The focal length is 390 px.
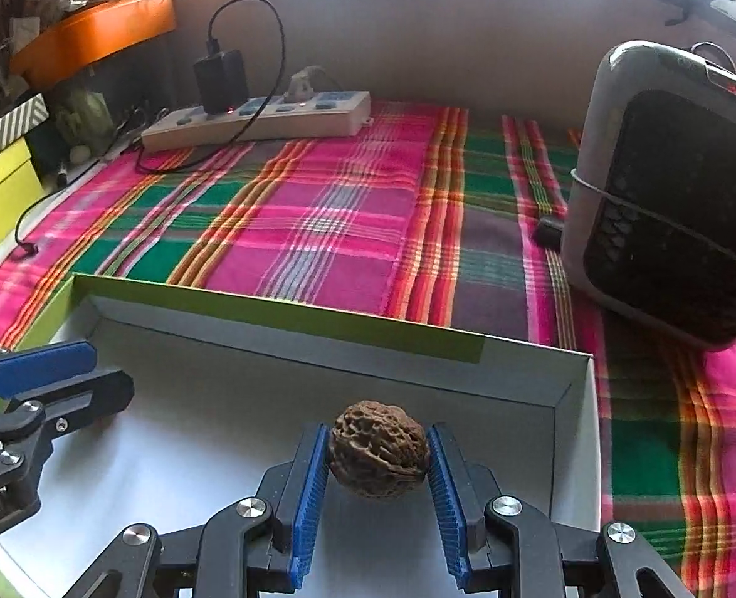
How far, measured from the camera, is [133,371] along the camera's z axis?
0.16 meters

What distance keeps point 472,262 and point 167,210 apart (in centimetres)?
22.7

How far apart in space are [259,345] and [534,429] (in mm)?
115

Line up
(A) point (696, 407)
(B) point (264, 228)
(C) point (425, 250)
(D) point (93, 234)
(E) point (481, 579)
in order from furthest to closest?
(D) point (93, 234), (B) point (264, 228), (C) point (425, 250), (A) point (696, 407), (E) point (481, 579)

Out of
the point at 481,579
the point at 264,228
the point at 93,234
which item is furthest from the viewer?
the point at 93,234

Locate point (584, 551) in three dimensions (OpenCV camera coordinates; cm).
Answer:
(4.4, 4.9, 5.6)

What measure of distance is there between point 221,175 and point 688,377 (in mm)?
350

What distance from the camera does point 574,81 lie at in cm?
34.1

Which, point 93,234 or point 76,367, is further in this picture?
point 93,234

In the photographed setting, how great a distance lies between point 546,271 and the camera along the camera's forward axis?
19.4 cm

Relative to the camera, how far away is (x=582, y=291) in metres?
0.17

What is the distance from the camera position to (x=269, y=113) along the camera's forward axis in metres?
0.34

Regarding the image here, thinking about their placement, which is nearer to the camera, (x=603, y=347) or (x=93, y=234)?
(x=603, y=347)

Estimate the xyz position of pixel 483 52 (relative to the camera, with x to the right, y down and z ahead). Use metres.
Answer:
(0.128, -0.283, 0.360)

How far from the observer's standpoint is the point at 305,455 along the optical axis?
0.300ft

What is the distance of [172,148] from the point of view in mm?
367

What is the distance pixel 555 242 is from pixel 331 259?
0.13 meters

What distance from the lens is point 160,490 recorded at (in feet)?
0.39

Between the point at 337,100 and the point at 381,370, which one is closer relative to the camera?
the point at 381,370

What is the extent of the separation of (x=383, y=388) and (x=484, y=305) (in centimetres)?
6.7

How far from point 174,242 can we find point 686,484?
1.014ft

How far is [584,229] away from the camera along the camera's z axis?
0.497 ft

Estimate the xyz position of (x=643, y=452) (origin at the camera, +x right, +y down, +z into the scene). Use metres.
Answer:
(0.113, 0.060, 0.118)
